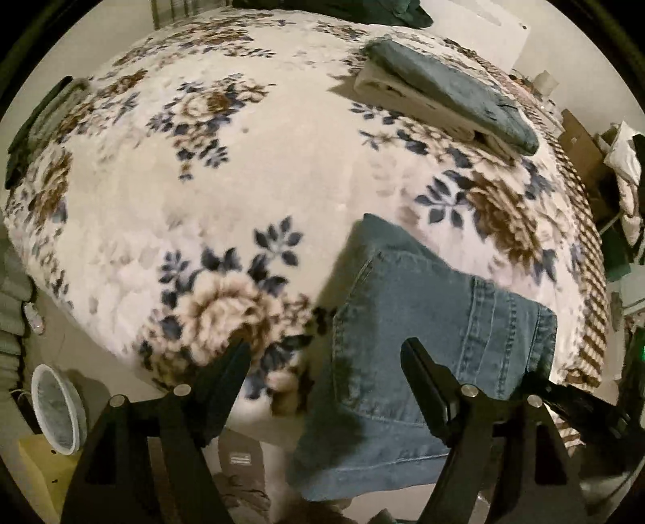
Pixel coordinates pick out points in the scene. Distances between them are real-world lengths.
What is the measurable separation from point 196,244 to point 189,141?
0.158 meters

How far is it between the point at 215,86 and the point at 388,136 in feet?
1.021

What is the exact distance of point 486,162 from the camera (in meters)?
0.283

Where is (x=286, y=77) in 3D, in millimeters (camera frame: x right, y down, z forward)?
(-62, -341, 306)

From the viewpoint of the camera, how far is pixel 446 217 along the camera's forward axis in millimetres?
245

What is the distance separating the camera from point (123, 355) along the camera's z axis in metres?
0.194

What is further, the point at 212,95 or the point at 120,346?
the point at 212,95

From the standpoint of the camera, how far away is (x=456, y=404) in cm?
6.6

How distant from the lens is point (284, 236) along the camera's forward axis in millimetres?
236

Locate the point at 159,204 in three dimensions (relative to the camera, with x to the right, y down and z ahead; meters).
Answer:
(-0.193, -0.088, 0.230)

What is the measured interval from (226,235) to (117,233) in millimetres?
153

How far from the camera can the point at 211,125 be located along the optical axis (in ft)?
0.858

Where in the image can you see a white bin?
(57, 411)

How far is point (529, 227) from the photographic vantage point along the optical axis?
25.6 cm

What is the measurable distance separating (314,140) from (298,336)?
223 mm

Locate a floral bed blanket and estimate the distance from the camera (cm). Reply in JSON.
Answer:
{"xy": [242, 169], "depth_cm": 24.5}

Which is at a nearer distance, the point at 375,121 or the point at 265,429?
the point at 265,429

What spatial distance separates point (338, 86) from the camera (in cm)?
30.2
